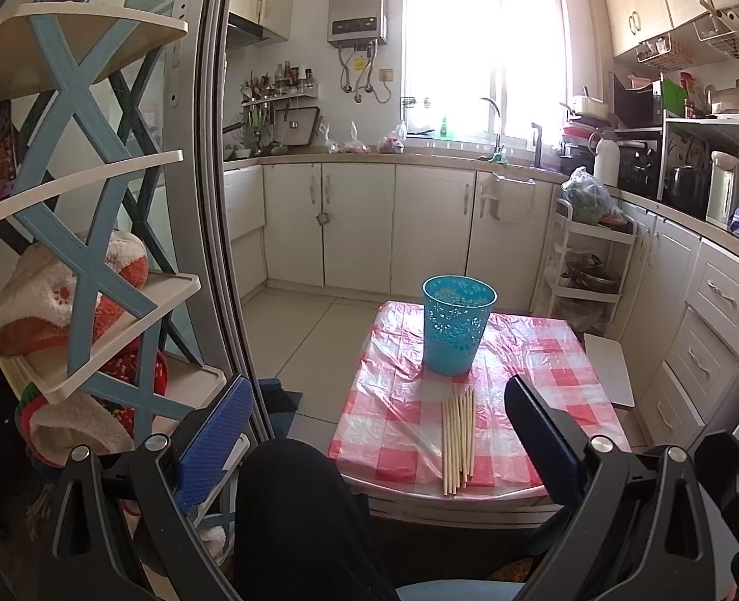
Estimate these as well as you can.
- Need to know if the spot at (x=489, y=130) is further from the camera than the spot at (x=544, y=178).
- yes
- Which one is deeper in the image, the spot at (x=463, y=498) or the spot at (x=295, y=208)?
- the spot at (x=295, y=208)
- Tell me the distance between the camera and the spot at (x=421, y=190). [m]
- 1.36 metres
- Of the spot at (x=318, y=292) and the spot at (x=586, y=393), is the latter farther from the camera?
- no
- How far is it from the spot at (x=489, y=130) over to the spot at (x=295, y=208) in m?
- 1.27 metres
- Between the spot at (x=318, y=292) and the spot at (x=421, y=190), what's the distance in m?
- 0.80 metres
- Could you tell me how far apart the spot at (x=586, y=393) and the spot at (x=463, y=498) really are in m?
- 0.35 metres
